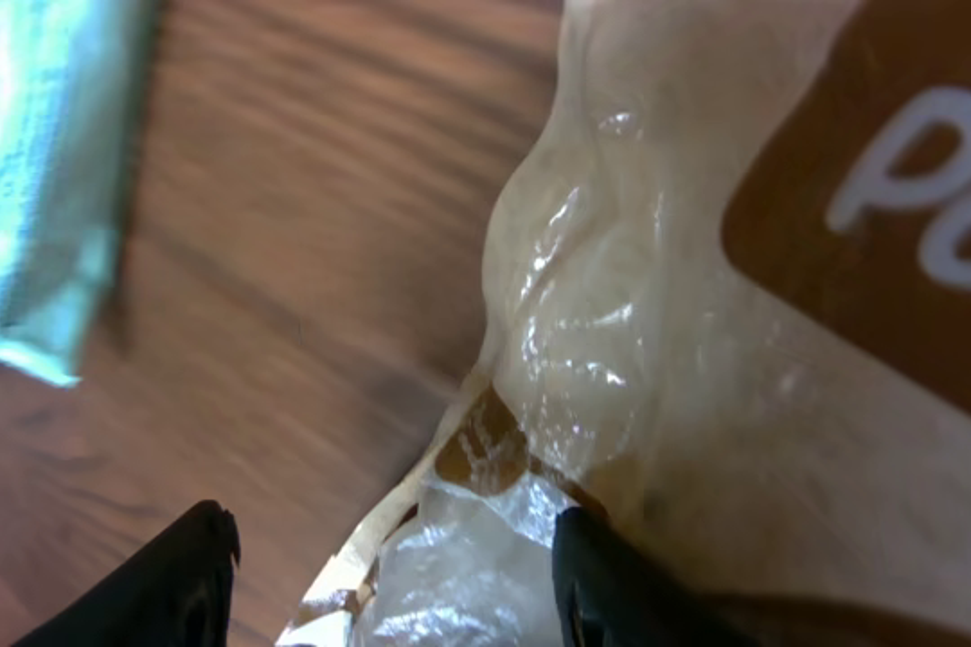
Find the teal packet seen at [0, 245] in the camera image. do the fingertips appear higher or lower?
In the camera image, the fingertips appear lower than the teal packet seen at [0, 245].
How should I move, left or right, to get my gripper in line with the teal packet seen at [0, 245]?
left
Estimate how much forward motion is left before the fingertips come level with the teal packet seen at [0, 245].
Something like 6.4 centimetres.
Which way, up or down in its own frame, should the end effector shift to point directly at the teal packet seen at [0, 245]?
Shift up.
